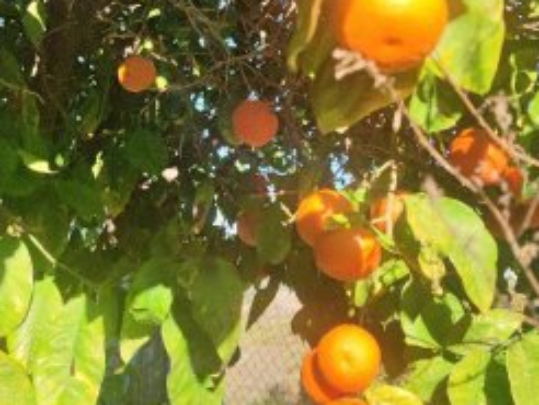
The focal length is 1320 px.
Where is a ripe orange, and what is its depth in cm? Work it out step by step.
Position in the image: (391, 14)
Edge pixels: (331, 14), (448, 16)
Size in pixels = √((448 - 331)² + (16 - 14)²) = 117 px
Actual size ≈ 6.9 cm
Depth = focal length · actual size / size in pixels = 1320 · 6.9 / 117 = 77.8 cm
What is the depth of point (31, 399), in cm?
108.3
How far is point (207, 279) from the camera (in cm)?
110.8
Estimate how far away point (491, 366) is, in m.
1.093
